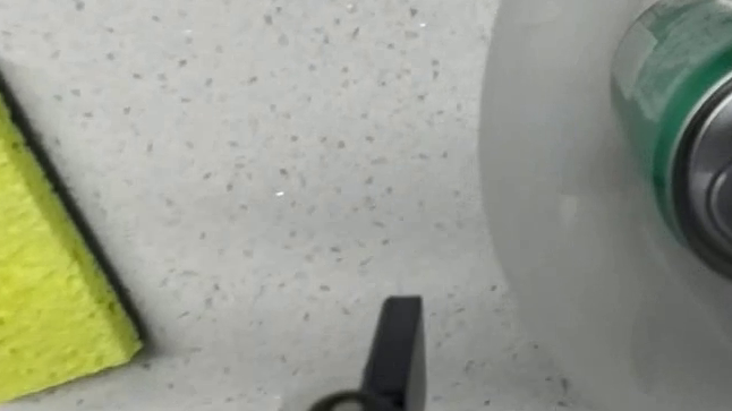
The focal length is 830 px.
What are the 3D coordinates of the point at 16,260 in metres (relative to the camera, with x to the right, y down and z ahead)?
(-0.114, 0.019, 0.297)

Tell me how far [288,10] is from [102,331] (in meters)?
0.127

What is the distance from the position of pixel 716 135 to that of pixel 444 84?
0.372 ft

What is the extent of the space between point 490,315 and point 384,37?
10.5 cm

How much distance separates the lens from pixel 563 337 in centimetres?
27.5

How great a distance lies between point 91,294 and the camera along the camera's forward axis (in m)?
0.297

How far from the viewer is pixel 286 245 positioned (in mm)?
300

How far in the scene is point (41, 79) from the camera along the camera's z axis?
29.1 cm

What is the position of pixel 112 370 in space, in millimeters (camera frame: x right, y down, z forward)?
(-93, 62, 326)

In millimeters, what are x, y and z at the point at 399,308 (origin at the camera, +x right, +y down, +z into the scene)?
(6, 19, 150)

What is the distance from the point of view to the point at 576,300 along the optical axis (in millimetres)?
274

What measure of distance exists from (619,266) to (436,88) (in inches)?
3.37

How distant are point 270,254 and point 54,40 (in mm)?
96

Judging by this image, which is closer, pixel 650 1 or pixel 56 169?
pixel 650 1

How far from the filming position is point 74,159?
0.978 feet

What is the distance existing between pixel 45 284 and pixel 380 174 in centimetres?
11.8

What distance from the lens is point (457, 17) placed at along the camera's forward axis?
26.5 cm

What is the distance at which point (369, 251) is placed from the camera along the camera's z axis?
29.7cm

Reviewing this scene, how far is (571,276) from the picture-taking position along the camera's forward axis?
27.4 cm

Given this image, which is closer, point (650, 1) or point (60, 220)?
point (650, 1)

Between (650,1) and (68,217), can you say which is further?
(68,217)
